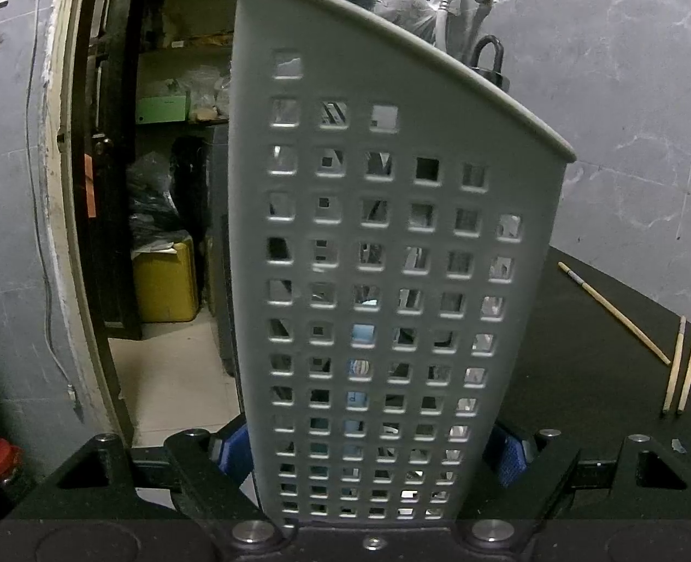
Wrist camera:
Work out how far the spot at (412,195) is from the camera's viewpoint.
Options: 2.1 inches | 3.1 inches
3.1 inches
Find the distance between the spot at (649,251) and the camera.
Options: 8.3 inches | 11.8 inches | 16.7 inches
16.7 inches
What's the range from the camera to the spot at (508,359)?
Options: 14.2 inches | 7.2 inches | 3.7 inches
3.7 inches
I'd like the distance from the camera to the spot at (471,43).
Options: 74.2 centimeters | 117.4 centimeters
74.2 centimeters
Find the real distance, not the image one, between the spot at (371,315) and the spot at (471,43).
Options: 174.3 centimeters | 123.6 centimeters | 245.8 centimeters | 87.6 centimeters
87.6 centimeters
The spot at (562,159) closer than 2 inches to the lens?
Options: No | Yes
No
